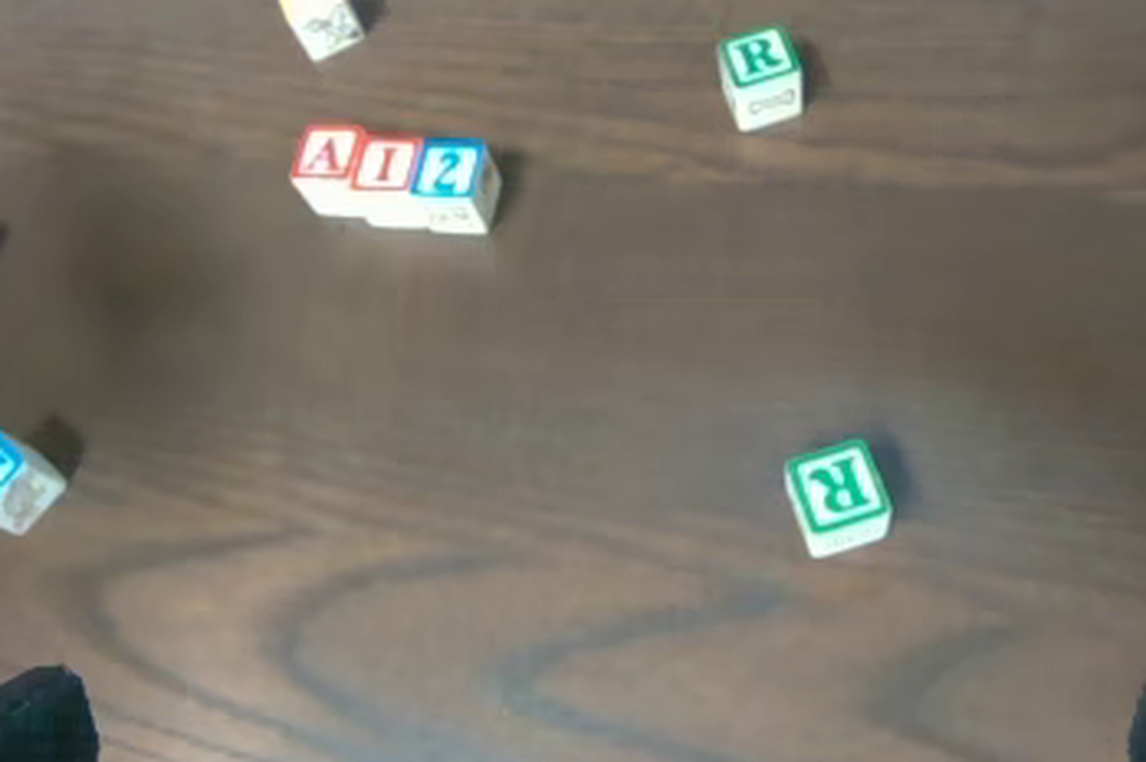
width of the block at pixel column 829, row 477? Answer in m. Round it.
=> 0.03
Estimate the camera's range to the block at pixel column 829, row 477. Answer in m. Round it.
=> 0.38
